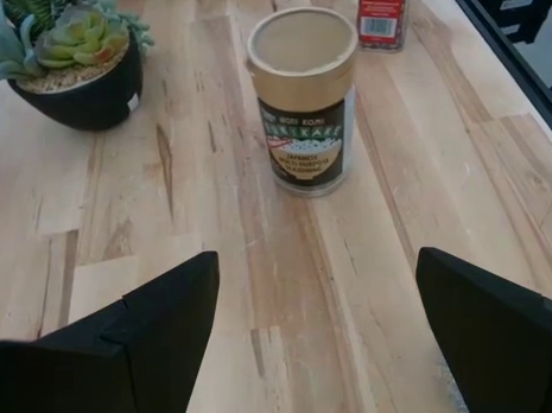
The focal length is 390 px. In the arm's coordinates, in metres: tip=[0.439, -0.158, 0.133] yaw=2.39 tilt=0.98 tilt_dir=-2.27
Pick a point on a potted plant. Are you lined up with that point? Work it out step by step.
Potted plant: at (62, 57)
Spot straight below the gripper: (322, 374)
Error right in the image ≈ -0.175 m
Error up in the image ≈ 0.196 m
Image right, in the arm's axes = (cos(yaw), sin(yaw)) = (cos(2.39), sin(2.39)) = (-0.731, 0.683)
Image up, in the arm's axes = (-sin(yaw), cos(yaw)) = (-0.683, -0.731)
Move = error right × image right + error up × image up = -0.175 × (-0.731, 0.683) + 0.196 × (-0.683, -0.731) = (-0.006, -0.263) m
Target = tip + move = (0.439, -0.158) + (-0.006, -0.263) = (0.433, -0.421) m
Distance to move = √((-0.006)² + (-0.263)²) = 0.263 m
Lined up (within 0.02 m)? 0.263 ≥ 0.02, so no
